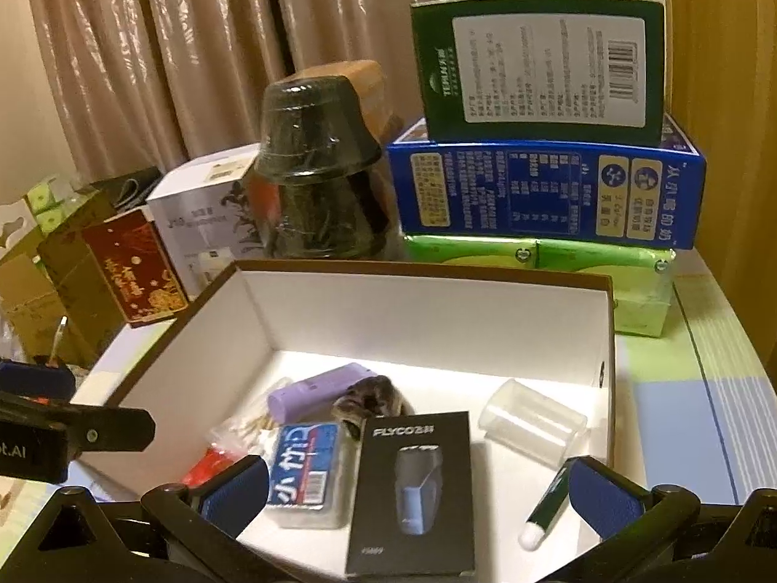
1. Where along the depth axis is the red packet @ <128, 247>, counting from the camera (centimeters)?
Around 46.9 centimeters.
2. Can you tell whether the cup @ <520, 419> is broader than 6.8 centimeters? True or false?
False.
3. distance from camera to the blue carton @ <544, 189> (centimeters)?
Around 36.5 centimeters.
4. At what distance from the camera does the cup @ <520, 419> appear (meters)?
Around 0.342 meters.
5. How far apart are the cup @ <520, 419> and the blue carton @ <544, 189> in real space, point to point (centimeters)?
Around 19.3 centimeters.
